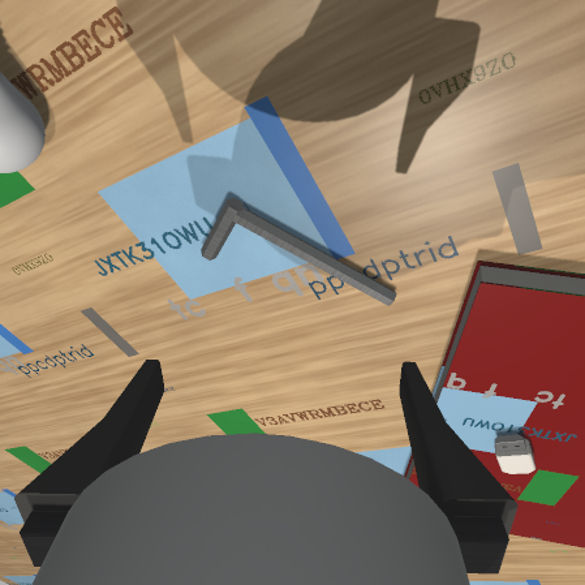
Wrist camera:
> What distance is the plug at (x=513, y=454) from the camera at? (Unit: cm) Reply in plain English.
Maybe 26.0 cm.
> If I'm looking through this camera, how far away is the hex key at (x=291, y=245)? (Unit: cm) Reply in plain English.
It's about 21.4 cm away.
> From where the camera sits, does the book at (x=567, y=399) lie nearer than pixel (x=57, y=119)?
no
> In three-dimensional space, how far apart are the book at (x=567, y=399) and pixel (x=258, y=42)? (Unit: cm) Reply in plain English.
About 21.3 cm.
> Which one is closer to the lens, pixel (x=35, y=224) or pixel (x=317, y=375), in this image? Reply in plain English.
Closer: pixel (x=35, y=224)
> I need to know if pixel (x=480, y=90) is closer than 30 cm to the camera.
yes
